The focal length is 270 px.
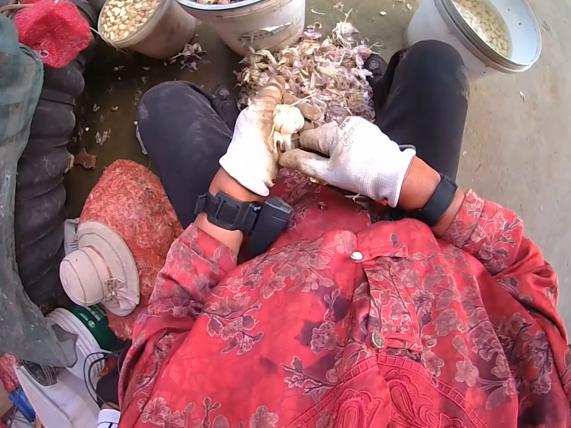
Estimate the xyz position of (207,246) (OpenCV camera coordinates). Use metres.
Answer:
(-0.086, 0.036, 0.283)

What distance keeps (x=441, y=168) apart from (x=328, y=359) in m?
0.291

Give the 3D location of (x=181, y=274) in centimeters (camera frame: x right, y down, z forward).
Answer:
(-11.5, 6.9, 27.5)

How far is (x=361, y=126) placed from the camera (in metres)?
0.263

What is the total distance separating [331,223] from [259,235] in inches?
3.40

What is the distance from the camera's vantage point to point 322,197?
0.346m

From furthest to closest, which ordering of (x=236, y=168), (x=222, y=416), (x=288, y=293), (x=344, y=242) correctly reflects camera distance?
1. (x=236, y=168)
2. (x=344, y=242)
3. (x=288, y=293)
4. (x=222, y=416)

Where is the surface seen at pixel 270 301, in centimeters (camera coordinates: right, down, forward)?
(-1.1, 7.0, 20.4)

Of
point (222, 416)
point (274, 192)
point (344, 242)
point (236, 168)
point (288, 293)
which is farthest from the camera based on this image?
point (274, 192)

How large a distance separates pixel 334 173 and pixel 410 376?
0.202 metres

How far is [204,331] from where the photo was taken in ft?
0.640

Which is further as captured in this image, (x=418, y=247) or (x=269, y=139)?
(x=269, y=139)

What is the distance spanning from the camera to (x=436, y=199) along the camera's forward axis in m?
0.236

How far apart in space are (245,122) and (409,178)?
18.1 centimetres

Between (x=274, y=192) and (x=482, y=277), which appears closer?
(x=482, y=277)

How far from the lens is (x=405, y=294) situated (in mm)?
181

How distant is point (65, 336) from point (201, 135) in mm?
859

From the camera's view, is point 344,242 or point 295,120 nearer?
point 344,242

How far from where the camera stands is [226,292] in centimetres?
23.8

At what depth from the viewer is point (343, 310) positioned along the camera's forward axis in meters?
0.195

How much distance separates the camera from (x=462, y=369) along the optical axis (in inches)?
4.97

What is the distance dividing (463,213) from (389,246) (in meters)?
0.092

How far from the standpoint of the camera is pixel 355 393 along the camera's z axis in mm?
125
